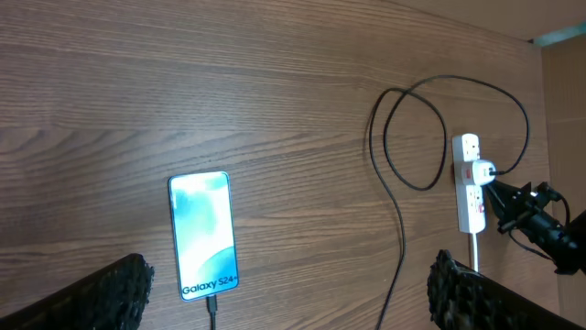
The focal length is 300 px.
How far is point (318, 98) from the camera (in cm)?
48.3
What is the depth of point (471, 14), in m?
0.635
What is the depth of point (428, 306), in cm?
58.0
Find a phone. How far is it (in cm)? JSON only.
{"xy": [198, 191], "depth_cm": 38.3}
